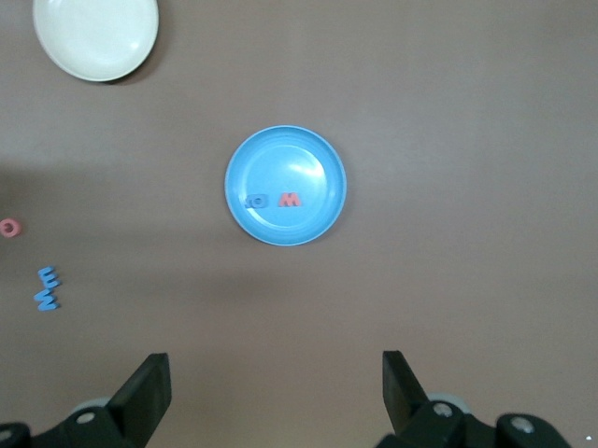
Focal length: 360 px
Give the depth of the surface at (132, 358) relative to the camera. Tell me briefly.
The depth is 66.2 cm.
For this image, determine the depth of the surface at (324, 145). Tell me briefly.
About 59.2 cm.
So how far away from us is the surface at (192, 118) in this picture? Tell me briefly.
Approximately 61.2 cm.
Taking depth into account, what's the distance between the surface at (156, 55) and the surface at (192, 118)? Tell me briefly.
11.9 cm or so.
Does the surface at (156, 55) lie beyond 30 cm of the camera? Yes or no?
yes
